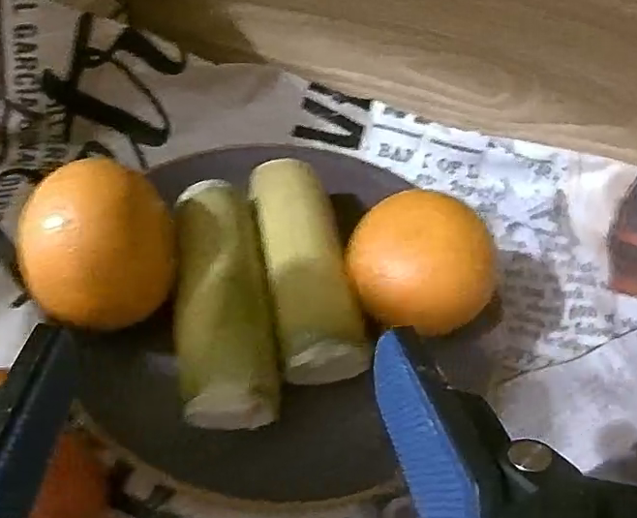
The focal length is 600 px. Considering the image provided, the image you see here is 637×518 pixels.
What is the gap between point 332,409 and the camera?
0.751 feet

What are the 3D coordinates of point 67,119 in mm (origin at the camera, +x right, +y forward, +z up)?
(-142, 312, 78)

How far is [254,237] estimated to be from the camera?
25.2 cm

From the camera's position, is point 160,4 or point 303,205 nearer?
point 303,205

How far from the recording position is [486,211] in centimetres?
33.8

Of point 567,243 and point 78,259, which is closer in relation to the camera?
point 78,259

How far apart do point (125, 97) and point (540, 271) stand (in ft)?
0.831

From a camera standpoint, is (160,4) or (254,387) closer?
(254,387)

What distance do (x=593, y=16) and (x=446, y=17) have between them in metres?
0.084

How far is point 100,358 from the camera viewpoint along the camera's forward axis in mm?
225

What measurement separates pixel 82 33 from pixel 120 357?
0.171m

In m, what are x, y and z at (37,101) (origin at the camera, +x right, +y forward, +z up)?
(-0.153, 0.293, 0.085)

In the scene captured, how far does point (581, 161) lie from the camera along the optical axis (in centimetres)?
33.1

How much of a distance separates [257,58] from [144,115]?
83 mm

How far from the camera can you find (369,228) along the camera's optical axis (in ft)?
0.804

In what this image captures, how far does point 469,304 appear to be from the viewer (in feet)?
0.762

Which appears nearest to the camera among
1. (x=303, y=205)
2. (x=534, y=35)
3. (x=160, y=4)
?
(x=303, y=205)

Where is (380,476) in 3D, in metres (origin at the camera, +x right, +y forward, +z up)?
(0.023, 0.199, -0.076)

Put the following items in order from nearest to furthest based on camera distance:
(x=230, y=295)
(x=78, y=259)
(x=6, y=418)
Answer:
(x=6, y=418) → (x=78, y=259) → (x=230, y=295)

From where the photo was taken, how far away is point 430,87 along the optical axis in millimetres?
341

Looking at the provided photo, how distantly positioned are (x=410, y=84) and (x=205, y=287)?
7.64 inches

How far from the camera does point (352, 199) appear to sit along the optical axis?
0.983 ft

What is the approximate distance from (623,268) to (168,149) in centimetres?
27.6
